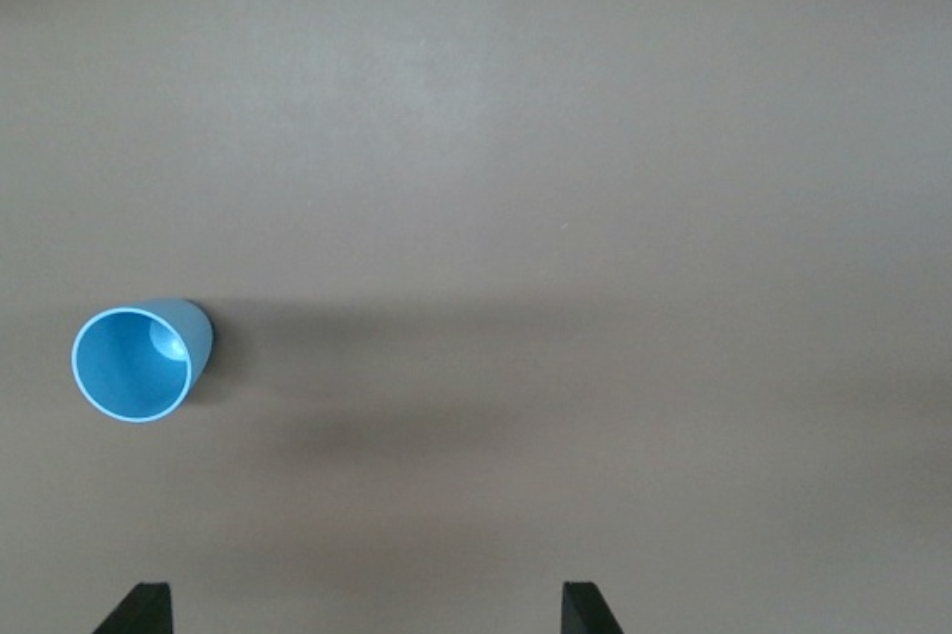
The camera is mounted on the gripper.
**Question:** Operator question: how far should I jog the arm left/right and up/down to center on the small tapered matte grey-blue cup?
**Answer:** 20.1 centimetres to the left / 2.7 centimetres up

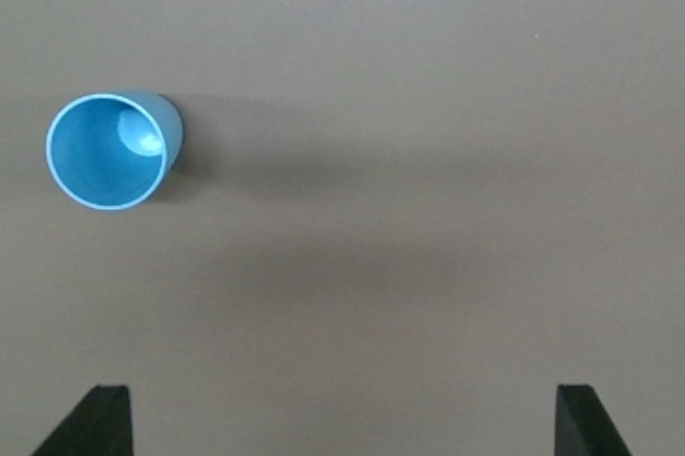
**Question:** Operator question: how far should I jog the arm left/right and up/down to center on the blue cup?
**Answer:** 20.5 centimetres to the left / 1.6 centimetres up

